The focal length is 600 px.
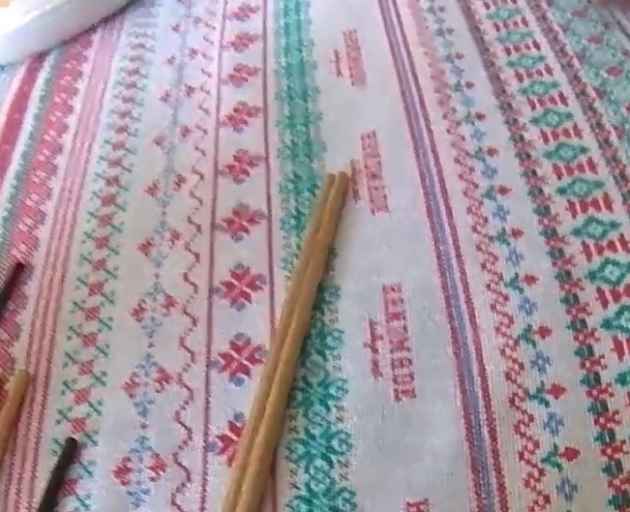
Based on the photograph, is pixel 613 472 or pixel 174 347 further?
pixel 174 347

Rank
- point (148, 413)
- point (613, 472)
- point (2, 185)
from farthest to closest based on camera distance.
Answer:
point (2, 185) → point (148, 413) → point (613, 472)

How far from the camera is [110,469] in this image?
0.675 ft

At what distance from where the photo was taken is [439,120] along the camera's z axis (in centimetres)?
26.4

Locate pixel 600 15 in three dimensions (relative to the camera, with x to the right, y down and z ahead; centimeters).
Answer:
(12.3, -11.2, 28.7)

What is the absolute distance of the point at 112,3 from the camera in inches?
14.95

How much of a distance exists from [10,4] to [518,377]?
320mm

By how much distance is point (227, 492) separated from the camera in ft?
0.610

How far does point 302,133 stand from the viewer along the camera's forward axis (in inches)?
10.98

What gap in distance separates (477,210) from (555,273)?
0.119 feet

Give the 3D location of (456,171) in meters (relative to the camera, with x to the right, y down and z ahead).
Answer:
(0.049, -0.030, 0.246)

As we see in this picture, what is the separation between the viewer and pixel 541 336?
0.196m

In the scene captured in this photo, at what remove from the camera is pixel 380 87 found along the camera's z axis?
0.936 feet

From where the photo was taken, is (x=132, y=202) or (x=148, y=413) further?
(x=132, y=202)

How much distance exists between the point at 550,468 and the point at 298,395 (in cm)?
7.6

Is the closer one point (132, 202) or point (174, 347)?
point (174, 347)

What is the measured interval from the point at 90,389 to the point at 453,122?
6.34 inches

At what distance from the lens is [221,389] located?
0.215 metres

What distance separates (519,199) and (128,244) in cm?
14.3

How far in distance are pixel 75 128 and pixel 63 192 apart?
4.6cm

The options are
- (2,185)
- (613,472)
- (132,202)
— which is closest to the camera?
(613,472)

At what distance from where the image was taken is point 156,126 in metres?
0.311

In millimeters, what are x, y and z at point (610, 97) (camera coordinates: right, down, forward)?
(110, -65, 252)
